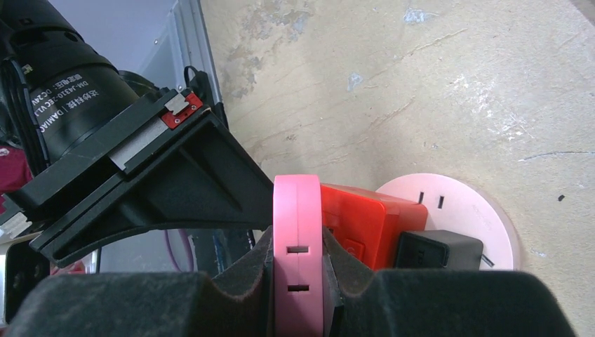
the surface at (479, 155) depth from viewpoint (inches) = 8
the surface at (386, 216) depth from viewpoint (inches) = 6
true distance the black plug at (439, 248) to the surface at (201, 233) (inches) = 13
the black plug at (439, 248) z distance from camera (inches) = 6
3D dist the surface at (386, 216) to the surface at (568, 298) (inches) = 4
